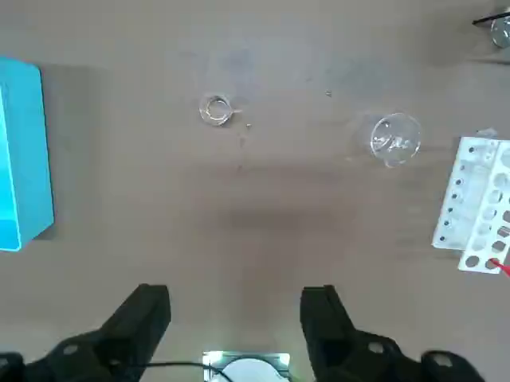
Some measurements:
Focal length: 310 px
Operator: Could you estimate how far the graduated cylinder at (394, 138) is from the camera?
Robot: 55.8 cm
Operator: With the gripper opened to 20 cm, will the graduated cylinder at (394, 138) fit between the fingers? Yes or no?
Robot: yes
